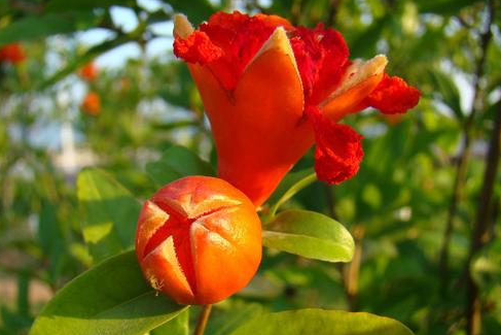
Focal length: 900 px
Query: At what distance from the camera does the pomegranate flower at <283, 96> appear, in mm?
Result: 134 mm
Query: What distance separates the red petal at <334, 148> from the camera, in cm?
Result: 13.3 cm
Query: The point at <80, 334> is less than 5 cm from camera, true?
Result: no
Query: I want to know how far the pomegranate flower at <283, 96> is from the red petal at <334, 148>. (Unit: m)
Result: 0.011 m
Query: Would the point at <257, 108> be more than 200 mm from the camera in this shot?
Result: no
